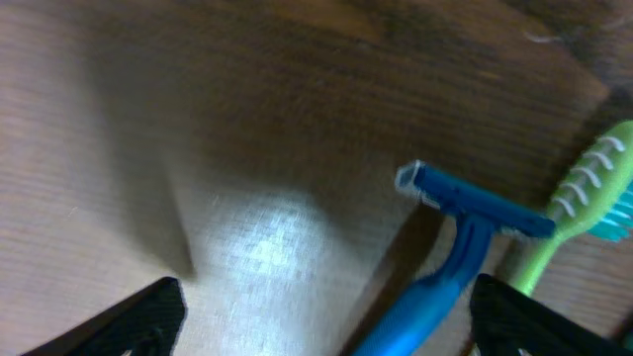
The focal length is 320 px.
(1) Which edge should a side-to-side scan start from, right or left, if the blue razor @ <487, 214> is meant to come after the green toothbrush @ <589, 207>?
Solution: right
(2) Is the blue razor @ <487, 214> in the direction the gripper goes when it moves left in the camera image?
Solution: no
